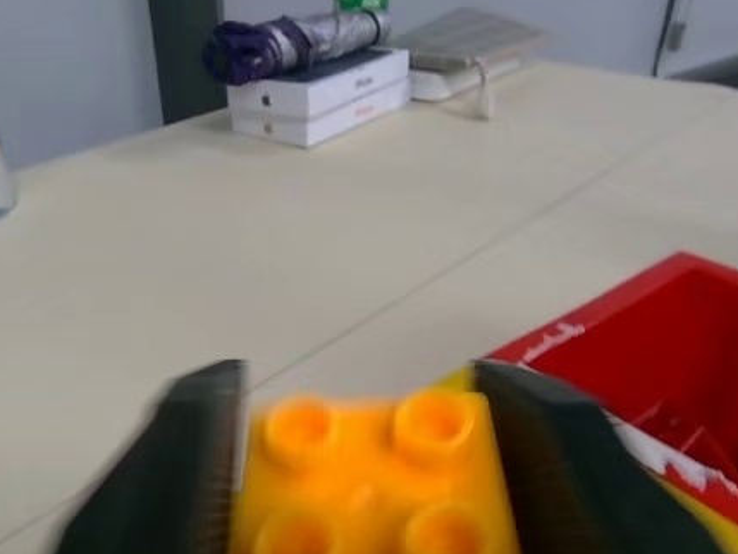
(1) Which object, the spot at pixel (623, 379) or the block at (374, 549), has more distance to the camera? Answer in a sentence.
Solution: Of the spot at pixel (623, 379) and the block at (374, 549), the camera is farther from the spot at pixel (623, 379).
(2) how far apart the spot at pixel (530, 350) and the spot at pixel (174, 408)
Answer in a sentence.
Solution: The spot at pixel (174, 408) lies at a distance from the spot at pixel (530, 350) of about 6 in.
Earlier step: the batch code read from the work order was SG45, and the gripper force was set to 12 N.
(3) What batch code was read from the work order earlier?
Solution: The batch code was SG45.
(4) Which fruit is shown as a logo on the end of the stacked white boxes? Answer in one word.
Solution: Apple
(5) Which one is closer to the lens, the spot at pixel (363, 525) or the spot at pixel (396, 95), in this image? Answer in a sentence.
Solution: The spot at pixel (363, 525) and the spot at pixel (396, 95) differ in depth, and the closer of them is the spot at pixel (363, 525).
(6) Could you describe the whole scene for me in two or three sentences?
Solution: A pale tabletop fills most of the view, with an orange studded block held between two dark gripper fingers at the bottom. A red bin with some worn white patches sits on the right. Toward the back there are stacked white boxes with a rolled-up item on top, next to some other flat things.
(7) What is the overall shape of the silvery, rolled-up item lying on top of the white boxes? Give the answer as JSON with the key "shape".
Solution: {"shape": "cylinder"}
